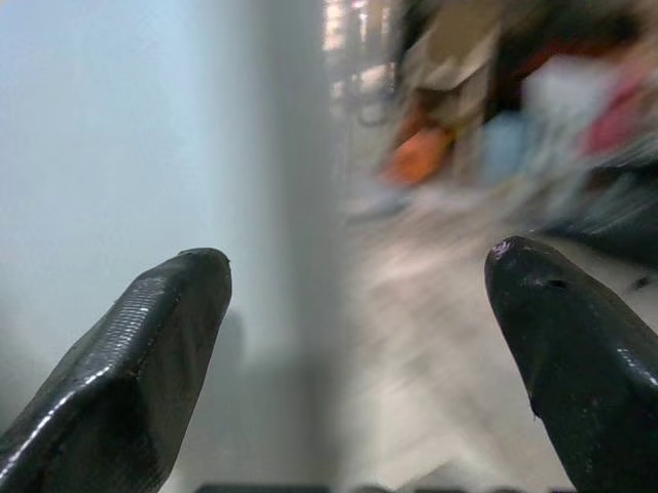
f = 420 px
Please compare the point at (x=520, y=251) and the point at (x=471, y=439) and say which is nearer to the camera.

point at (x=520, y=251)

How far away from the viewer does the point at (x=515, y=247) sit, in centimeters? Just the number.

9.5

How much is the distance from the point at (x=464, y=437) to the point at (x=558, y=412), in centimeters? Just the number.

91.5

Guess how far the point at (x=464, y=437) is from the lens. I need it in centimeters. Just the number.

87.6

Find the distance between the point at (x=558, y=412) and the camera. I need it in centimeters. Just the number.

7.5

